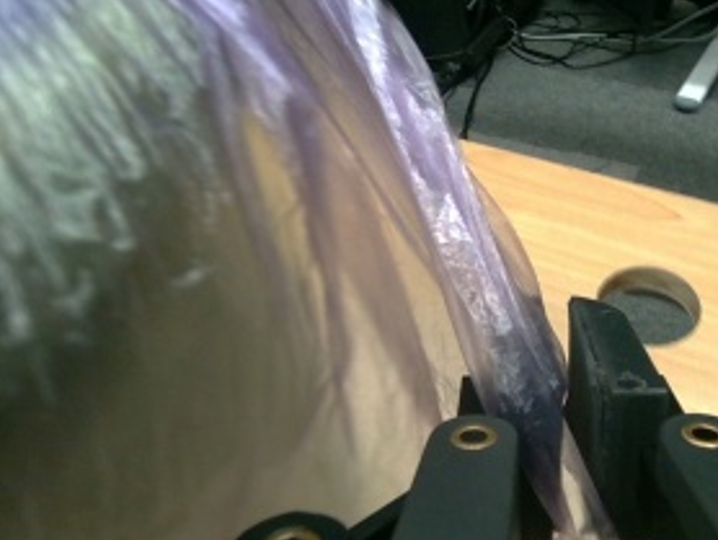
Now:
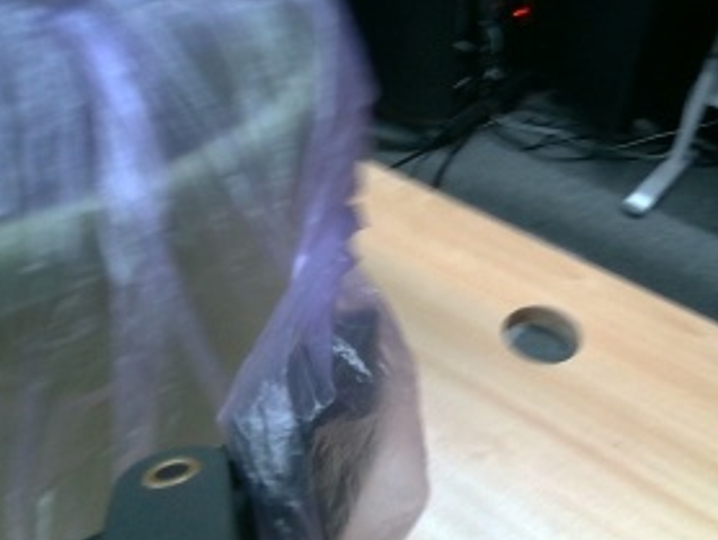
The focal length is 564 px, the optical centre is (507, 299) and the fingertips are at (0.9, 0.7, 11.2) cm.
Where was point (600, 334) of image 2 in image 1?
out of view
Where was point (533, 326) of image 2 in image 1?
[632, 291]
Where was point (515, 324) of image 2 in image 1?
[608, 292]
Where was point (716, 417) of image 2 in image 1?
out of view
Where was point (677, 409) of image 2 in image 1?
out of view
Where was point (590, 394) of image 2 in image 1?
out of view
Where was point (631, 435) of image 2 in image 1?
out of view
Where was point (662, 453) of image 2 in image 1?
out of view
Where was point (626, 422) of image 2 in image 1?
out of view
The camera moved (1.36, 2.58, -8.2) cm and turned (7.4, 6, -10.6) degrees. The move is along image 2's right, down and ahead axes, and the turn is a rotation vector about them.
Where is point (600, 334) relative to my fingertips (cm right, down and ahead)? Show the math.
Match in image 1: out of view, so can't triangulate
Depth by eye ≈ 36.7 cm
Right of the camera = (x - centre x) · depth / focal length = (600 - 507) · 36.7 / 564 = 6.1 cm
Down from the camera = (y - centre y) · depth / focal length = (334 - 299) · 36.7 / 564 = 2.3 cm
From the fingertips = (right, down, depth) - fingertips = (6.1, 2.3, 36.7) - (0.9, 0.7, 11.2) = (5.2, 1.6, 25.5) cm
Is that point where the fingertips would close? no
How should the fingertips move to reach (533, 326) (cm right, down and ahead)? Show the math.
Match in image 1: (632, 291)
Lens distortion: small
Without the rotation = (632, 291) rotated by (-7.4, -6, 10.6) degrees = (565, 381)
Parallax in y = 381 - 326 = 55 px
Pixels from centre = 381 - 299 = 82 px
Depth = (focal length · move down - pixels from centre · move ahead) / parallax = (564 · 2.58 - 82 · (-8.2)) / 55 = (1455.12 - (-672.4)) / 55 = 2127.52 / 55 = 38.7 cm
Right of the camera = (x - centre x) · depth / focal length = (533 - 507) · 38.7 / 564 = 1.8 cm
Down from the camera = (y - centre y) · depth / focal length = (326 - 299) · 38.7 / 564 = 1.9 cm
From the fingertips = (right, down, depth) - fingertips = (1.8, 1.9, 38.7) - (0.9, 0.7, 11.2) = (0.9, 1.2, 27.5) cm
Is that point where the fingertips would close? no
